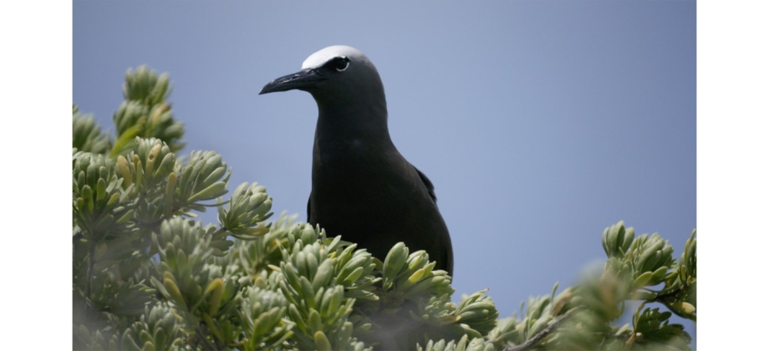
- i need the depth for the bird @ <363, 162>
Answer in a sentence.
- The depth is 67.8cm.
